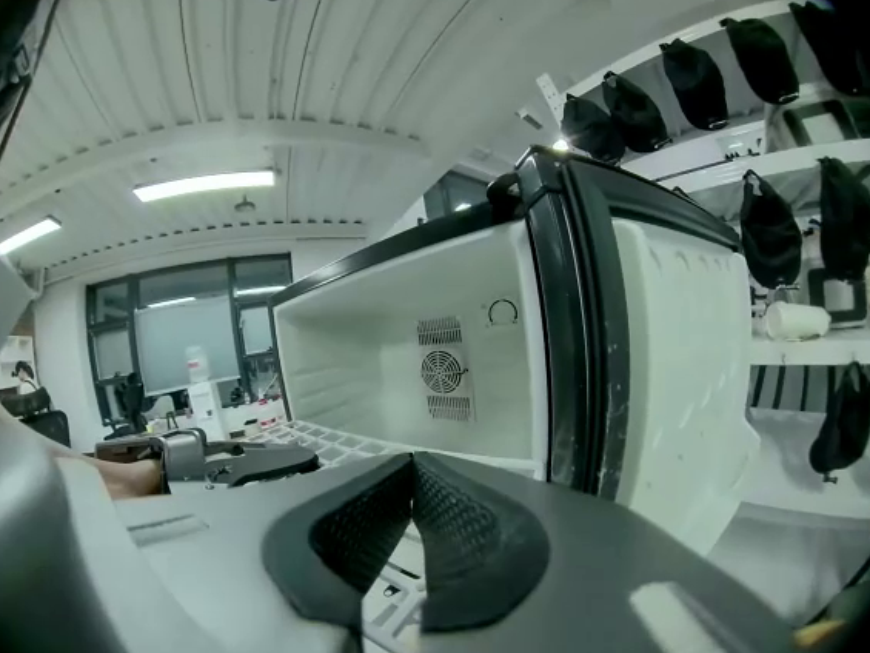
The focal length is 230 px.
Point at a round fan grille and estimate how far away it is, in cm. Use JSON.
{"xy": [441, 370], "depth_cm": 45.3}
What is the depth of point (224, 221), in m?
2.627
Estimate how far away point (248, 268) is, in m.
3.258
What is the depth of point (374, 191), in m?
2.738
